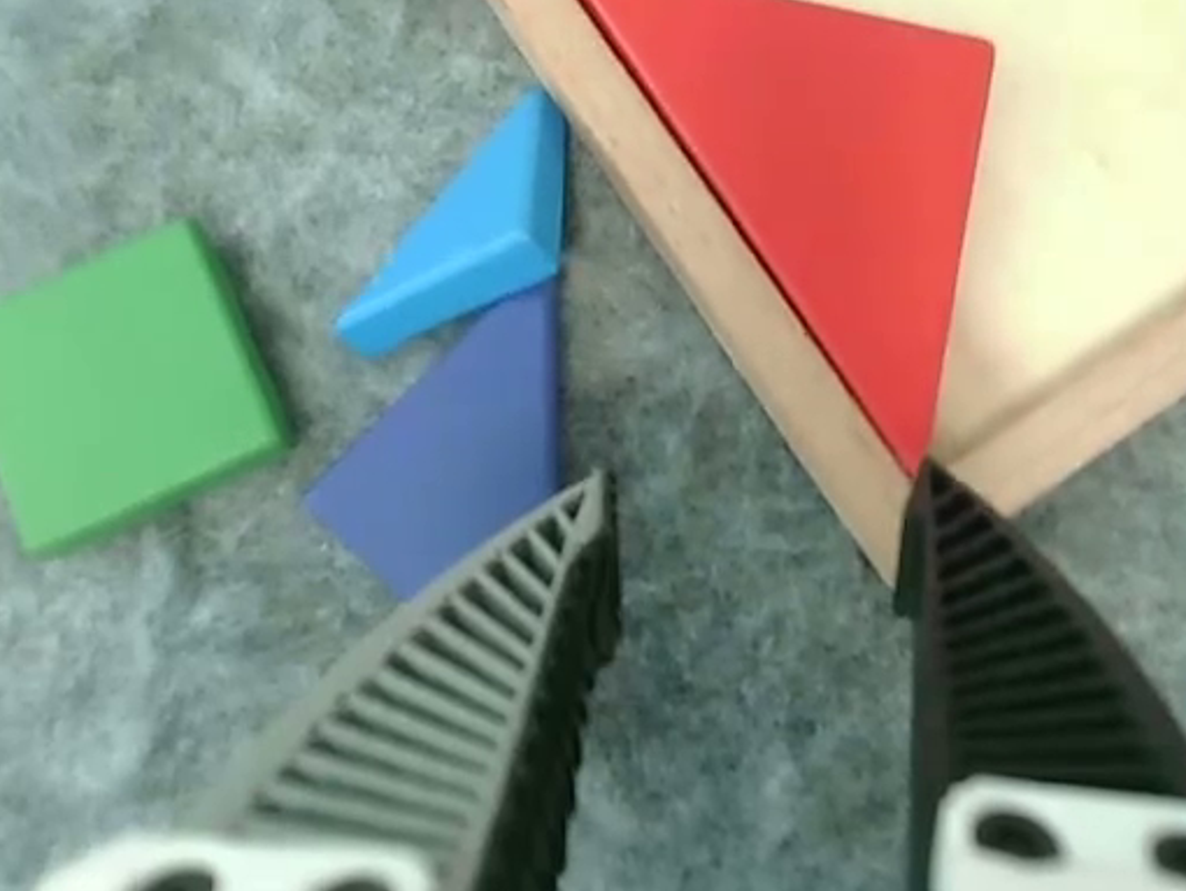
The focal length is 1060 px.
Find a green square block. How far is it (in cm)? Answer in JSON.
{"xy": [117, 385], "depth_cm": 14.4}
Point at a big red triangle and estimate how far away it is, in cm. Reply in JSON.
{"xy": [824, 161], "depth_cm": 15.7}
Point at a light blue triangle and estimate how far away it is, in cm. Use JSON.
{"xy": [466, 243], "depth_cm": 14.5}
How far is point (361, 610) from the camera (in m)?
0.149
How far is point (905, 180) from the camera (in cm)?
15.8
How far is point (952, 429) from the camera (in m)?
0.161
